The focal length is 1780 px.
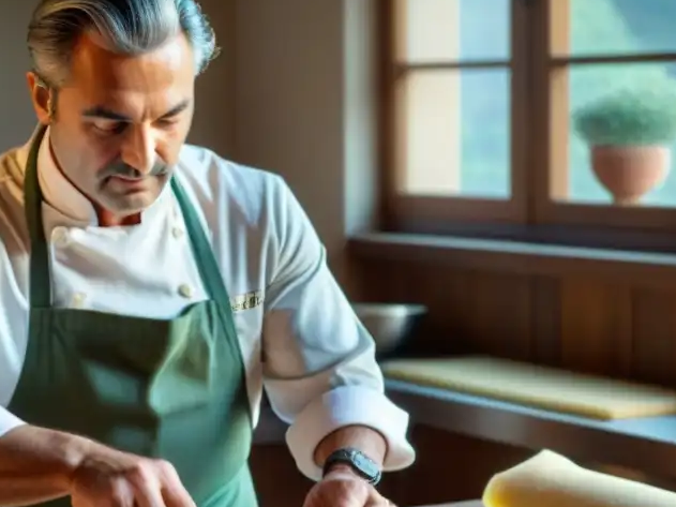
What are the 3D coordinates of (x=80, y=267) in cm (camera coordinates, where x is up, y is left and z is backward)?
(-2, 34, -237)

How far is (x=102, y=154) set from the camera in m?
2.22

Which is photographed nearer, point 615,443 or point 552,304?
point 615,443

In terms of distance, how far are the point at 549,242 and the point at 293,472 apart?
2.35 feet

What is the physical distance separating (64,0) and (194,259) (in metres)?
0.42

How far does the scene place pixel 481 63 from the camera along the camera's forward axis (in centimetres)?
390

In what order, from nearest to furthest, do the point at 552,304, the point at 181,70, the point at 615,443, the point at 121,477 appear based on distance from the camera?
the point at 121,477, the point at 181,70, the point at 615,443, the point at 552,304

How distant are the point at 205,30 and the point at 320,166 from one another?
1.81 meters

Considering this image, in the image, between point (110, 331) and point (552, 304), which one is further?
point (552, 304)

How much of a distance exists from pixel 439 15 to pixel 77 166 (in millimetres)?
1932

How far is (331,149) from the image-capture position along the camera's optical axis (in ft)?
13.4

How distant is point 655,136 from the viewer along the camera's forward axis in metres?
3.50

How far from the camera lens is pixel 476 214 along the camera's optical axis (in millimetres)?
3923

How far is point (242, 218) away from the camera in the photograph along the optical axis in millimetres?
2507

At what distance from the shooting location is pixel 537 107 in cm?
375

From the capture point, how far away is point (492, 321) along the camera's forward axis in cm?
381

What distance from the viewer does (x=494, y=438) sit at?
3.22m

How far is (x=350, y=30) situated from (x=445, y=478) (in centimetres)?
105

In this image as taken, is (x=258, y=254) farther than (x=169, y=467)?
Yes

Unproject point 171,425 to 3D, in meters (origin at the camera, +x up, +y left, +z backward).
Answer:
(-0.23, 0.22, -2.39)

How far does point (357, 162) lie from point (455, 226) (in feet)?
0.93

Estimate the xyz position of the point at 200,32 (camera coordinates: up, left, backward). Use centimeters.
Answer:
(28, 18, -230)

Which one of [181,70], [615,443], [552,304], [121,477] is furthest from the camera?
[552,304]
